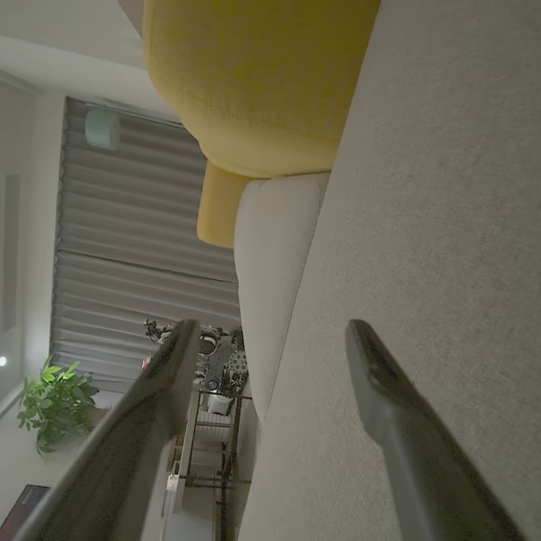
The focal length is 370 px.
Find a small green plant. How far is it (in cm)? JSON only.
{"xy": [55, 404], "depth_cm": 333.4}
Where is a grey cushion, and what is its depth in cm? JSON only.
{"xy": [530, 243], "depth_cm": 14.9}
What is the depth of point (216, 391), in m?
3.44
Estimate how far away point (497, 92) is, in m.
0.18
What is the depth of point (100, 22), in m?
1.61
